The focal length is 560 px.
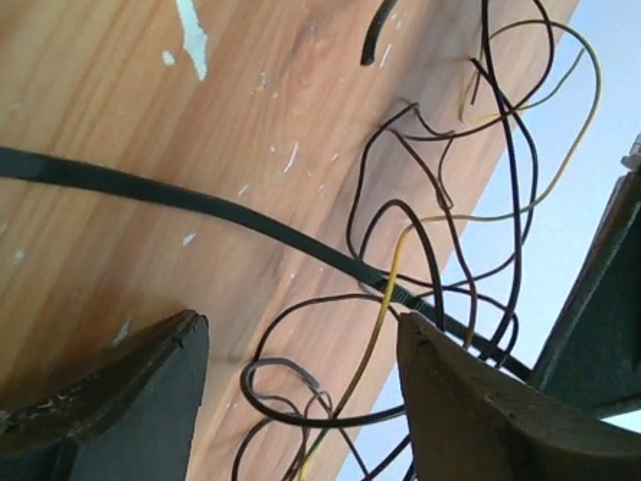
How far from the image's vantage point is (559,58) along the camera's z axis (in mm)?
662

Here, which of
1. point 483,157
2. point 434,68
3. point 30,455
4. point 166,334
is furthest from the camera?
point 483,157

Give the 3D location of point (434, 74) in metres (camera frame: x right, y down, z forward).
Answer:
(0.050, -0.074, 0.251)

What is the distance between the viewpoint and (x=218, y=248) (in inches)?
5.70

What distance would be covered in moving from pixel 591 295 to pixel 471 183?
38.6 centimetres

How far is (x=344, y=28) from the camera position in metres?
0.153

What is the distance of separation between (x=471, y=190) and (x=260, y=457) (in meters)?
0.356

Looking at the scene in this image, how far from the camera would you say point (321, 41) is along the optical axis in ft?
0.475

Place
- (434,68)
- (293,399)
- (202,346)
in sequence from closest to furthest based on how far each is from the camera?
(202,346)
(434,68)
(293,399)

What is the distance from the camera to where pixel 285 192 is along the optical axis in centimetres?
16.7

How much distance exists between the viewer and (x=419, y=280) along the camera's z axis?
490 mm

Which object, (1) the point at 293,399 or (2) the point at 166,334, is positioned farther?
(1) the point at 293,399

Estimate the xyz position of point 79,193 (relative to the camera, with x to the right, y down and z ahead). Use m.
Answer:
(-0.040, -0.008, 0.093)

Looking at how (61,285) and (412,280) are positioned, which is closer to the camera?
(61,285)

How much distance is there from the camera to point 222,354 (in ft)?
0.590

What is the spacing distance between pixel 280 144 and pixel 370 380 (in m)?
0.421

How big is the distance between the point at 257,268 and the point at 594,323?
98 millimetres

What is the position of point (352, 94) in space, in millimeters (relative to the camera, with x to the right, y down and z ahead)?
(10, -46, 179)

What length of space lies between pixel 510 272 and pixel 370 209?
1.460 ft

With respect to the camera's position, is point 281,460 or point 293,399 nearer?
point 293,399

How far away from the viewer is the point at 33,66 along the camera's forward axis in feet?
0.245

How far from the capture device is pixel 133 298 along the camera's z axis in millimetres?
120

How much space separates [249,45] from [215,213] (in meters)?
0.039
